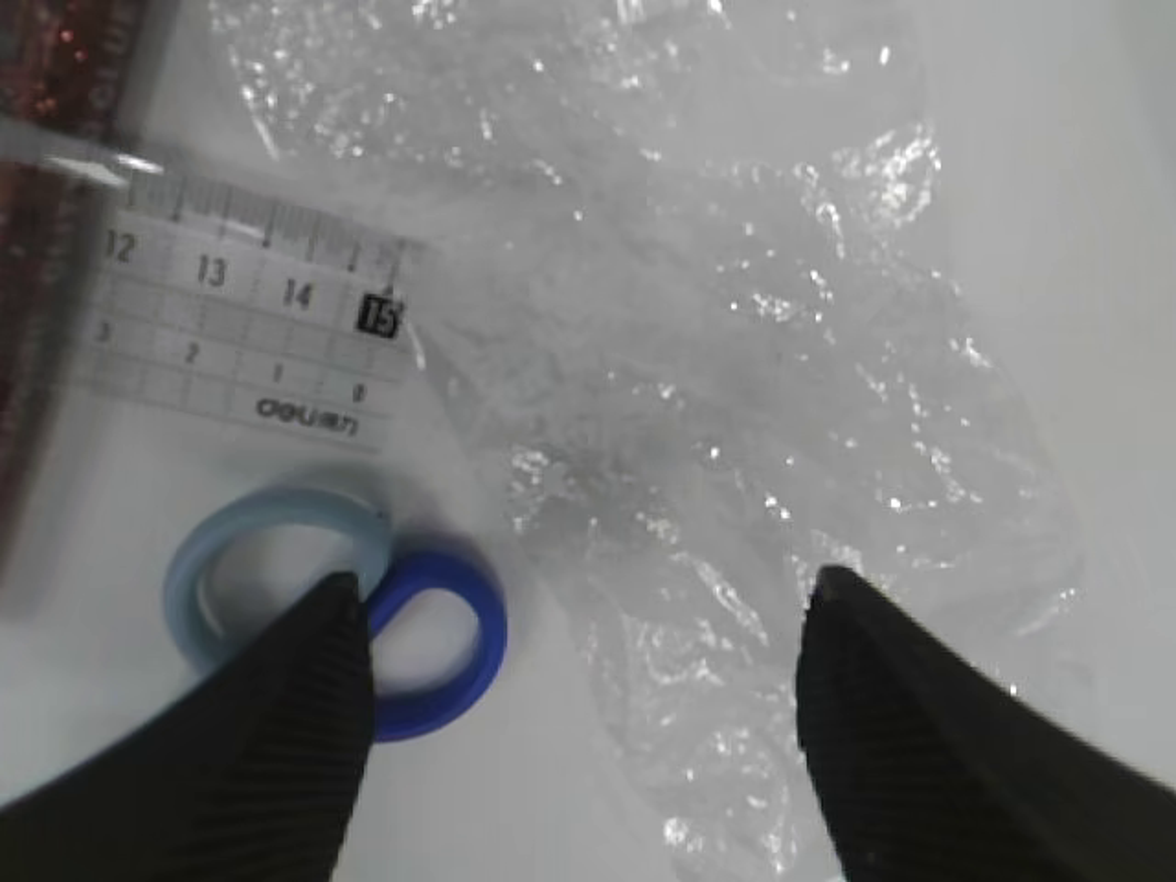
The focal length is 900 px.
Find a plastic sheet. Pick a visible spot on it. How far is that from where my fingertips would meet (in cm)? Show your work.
Where the fingertips would meet: at (583, 595), depth ~ 12.1 cm
Plastic sheet: at (708, 384), depth ~ 13.9 cm
Forward = object depth - fingertip depth = 13.9 - 12.1 = 1.8 cm
Right of the fingertips ~ 1.9 cm
Down from the fingertips ~ -2.9 cm
Distance = sqrt(forward**2 + right**2 + down**2) = sqrt(1.8**2 + 1.9**2 + (-2.9)**2) = 3.9 cm
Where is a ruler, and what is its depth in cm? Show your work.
Location: (230, 304)
Opposite edges: (160, 405), (223, 183)
Apparent size = sqrt((223 - 160)**2 + (405 - 183)**2) = 231 px
Real size ~ 2.9 cm
Depth = focal length * real size / apparent size = 900 * 2.9 / 231 = 11.3 cm
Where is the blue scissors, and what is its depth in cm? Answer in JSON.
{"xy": [390, 583], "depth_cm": 13.7}
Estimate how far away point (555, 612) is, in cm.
15.0
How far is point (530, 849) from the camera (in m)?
0.168
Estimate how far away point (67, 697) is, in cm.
13.9
